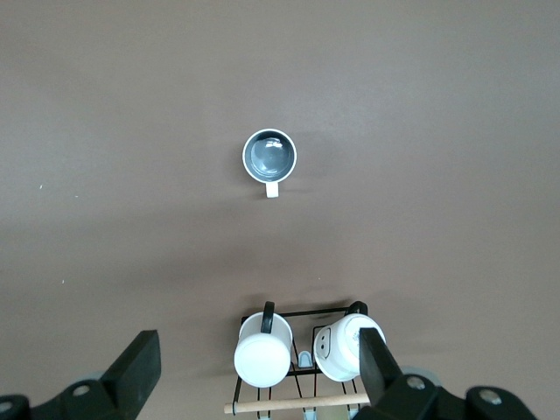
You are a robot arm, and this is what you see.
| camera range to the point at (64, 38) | 575 mm |
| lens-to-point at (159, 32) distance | 572 mm |
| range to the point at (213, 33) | 572 mm |
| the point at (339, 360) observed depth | 529 mm |
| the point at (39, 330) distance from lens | 666 mm |
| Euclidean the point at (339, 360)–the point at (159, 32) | 618 mm |
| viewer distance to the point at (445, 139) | 599 mm |
